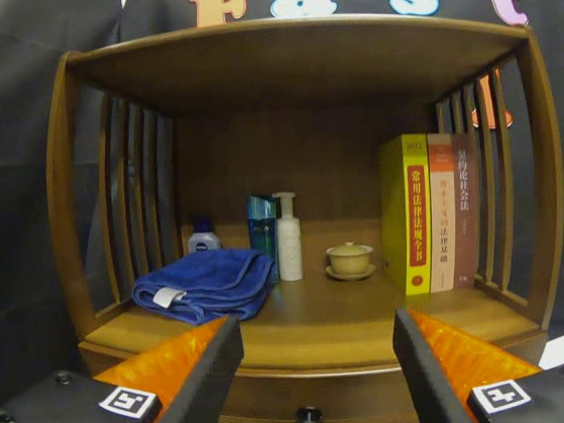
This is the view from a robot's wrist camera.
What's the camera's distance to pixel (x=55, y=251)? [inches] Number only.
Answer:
13.0
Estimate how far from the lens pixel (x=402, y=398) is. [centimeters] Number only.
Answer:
28.9
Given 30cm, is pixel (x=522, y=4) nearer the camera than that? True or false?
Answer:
False.
